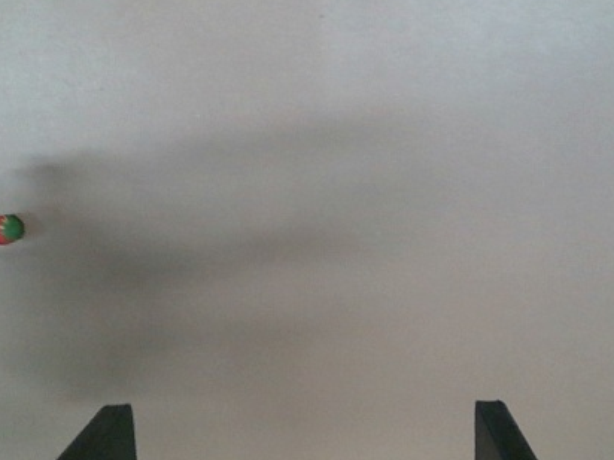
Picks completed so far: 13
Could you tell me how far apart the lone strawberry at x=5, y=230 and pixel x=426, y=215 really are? It comes to 43.7 centimeters.
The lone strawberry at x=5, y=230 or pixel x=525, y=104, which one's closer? That's pixel x=525, y=104.
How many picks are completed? 13 picks
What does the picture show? A mostly bare, pale grey surface with soft shadows, a small red and green object at the left edge, and two dark gripper fingers at the bottom.
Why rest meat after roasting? Resting helps the meat keep its juices when it is cut.
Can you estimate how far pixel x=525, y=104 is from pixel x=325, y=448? Close to 43.0 centimeters.
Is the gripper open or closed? The gripper is open.
